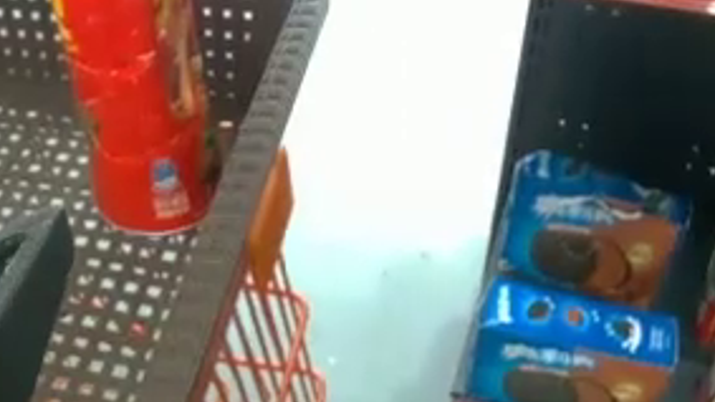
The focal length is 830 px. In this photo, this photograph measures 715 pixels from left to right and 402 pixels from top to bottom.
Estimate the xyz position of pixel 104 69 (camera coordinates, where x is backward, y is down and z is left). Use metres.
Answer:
(-0.317, -0.049, 0.096)

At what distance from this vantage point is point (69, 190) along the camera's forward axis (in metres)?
0.407

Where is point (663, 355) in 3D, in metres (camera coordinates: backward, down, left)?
(-0.529, 0.100, -0.196)

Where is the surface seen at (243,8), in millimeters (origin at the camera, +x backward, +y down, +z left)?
(-412, -92, 56)

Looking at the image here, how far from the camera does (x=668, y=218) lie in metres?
0.599

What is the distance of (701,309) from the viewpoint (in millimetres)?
619

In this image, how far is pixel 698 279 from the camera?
64.3cm

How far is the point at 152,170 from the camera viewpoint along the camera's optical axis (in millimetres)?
353

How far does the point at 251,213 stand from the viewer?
305 millimetres

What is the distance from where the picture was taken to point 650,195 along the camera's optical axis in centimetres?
61.2

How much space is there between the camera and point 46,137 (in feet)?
1.424

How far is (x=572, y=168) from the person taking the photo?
63.2 cm
